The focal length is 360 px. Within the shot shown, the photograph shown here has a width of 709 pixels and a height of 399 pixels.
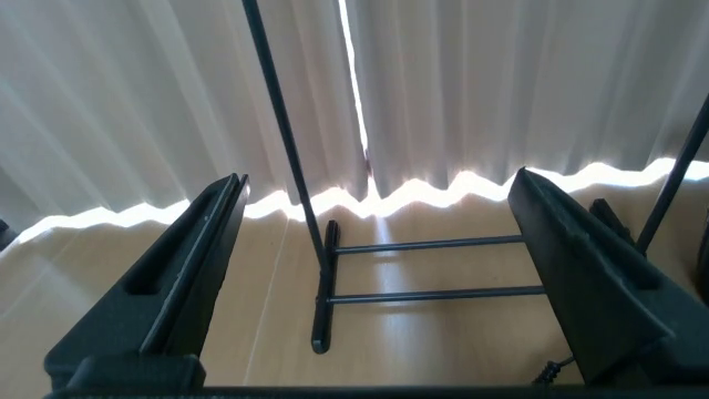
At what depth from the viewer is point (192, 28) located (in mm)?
832

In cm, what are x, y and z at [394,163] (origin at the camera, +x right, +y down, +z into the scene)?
(13.2, -10.7, 105.6)

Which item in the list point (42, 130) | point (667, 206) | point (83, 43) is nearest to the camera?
point (667, 206)

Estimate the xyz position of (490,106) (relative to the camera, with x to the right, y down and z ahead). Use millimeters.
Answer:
(362, -239, 919)

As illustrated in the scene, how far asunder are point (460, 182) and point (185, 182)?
857 millimetres

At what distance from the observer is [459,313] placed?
2.640ft

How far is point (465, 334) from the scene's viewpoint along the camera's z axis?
0.77 metres

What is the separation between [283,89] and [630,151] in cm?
97.1

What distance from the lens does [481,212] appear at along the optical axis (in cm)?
102.8

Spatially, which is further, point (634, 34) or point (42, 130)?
point (42, 130)

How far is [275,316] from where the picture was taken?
34.12 inches

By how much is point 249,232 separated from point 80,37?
651 mm

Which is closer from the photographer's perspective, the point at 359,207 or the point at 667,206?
the point at 667,206

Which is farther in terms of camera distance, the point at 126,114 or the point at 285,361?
the point at 126,114

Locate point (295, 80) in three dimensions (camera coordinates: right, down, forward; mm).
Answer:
(-142, -309, 924)

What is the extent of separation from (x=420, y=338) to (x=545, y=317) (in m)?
0.28

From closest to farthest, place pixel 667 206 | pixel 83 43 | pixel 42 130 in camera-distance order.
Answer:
1. pixel 667 206
2. pixel 83 43
3. pixel 42 130

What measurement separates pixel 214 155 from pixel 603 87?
42.13 inches

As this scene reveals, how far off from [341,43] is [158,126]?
22.46 inches

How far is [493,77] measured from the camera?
0.87m

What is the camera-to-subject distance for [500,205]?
1041 millimetres

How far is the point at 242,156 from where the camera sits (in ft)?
3.52

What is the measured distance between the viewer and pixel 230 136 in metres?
1.03
